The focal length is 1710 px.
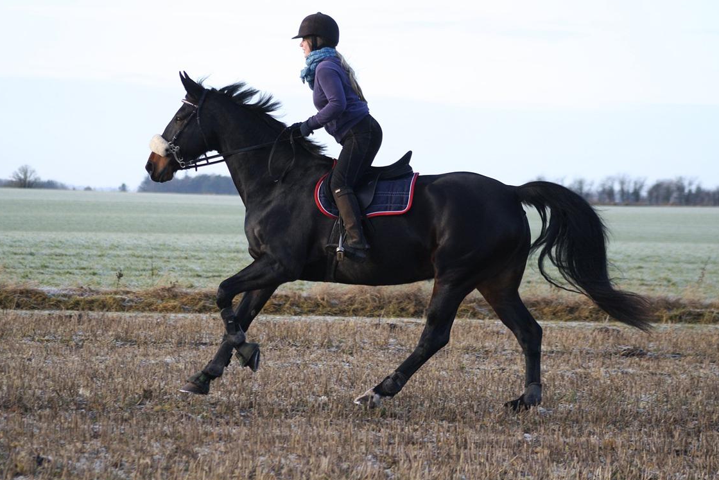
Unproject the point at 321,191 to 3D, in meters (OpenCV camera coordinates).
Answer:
(-0.31, -0.39, 13.98)

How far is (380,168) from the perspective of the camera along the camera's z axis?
1422 centimetres

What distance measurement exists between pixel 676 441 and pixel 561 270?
2.94 m

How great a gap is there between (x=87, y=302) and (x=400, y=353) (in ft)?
25.6

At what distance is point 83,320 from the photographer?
68.8 feet

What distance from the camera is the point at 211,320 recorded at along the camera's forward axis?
2190cm

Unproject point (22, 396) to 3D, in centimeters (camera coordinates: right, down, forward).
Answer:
(-260, 121, 1320)

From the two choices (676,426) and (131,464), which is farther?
(676,426)

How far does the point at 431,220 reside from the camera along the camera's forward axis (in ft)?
45.3

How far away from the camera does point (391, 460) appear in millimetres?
10523

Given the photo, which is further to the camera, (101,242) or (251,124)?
(101,242)

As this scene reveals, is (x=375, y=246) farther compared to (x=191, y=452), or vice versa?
(x=375, y=246)

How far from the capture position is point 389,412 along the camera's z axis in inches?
524

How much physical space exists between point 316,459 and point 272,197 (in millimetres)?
4283

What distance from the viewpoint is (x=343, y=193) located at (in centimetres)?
1348

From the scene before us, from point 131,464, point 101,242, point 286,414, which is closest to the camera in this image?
point 131,464

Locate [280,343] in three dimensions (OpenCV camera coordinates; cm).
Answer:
(-90, 119, 1966)

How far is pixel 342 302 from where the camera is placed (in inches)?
1034

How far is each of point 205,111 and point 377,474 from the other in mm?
5860

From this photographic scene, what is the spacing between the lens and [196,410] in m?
12.9

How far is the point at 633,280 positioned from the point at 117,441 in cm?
3218

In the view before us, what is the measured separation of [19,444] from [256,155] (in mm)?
4807

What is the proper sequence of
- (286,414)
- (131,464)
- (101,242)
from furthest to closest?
(101,242), (286,414), (131,464)
